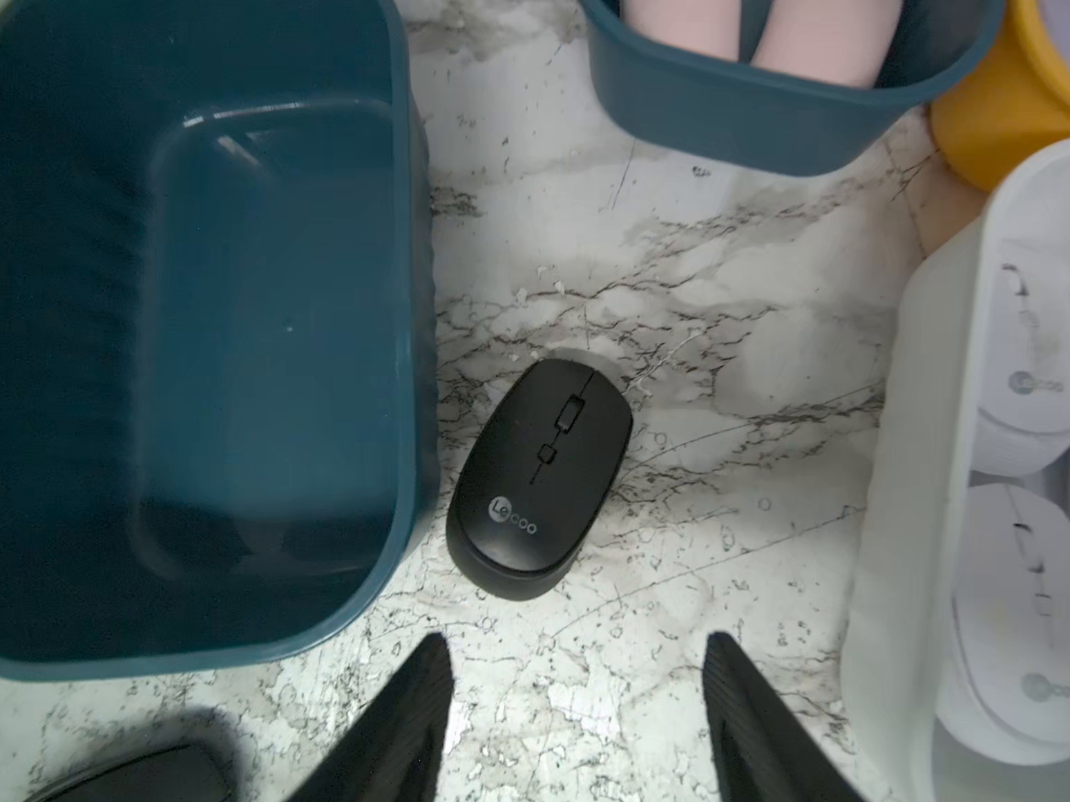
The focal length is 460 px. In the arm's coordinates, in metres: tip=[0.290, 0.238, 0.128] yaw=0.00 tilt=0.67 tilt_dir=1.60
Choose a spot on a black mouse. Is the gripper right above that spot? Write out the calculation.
Black mouse: pixel (538, 481)
Spot straight below the gripper: (591, 584)
Offset right in the picture ≈ -0.022 m
Offset up in the picture ≈ 0.041 m
Picture right, in the arm's axes = (cos(yaw), sin(yaw)) = (cos(0.00), sin(0.00)) = (1.000, 0.000)
Picture up, in the arm's axes = (-sin(yaw), cos(yaw)) = (0.000, 1.000)
Move = offset right × picture right + offset up × picture up = -0.022 × (1.000, 0.000) + 0.041 × (0.000, 1.000) = (-0.022, 0.041) m
Target = tip + move = (0.290, 0.238) + (-0.022, 0.041) = (0.268, 0.279) m
Distance to move = √((-0.022)² + 0.041²) = 0.047 m
Lined up (within 0.02 m)? 0.047 ≥ 0.02, so no
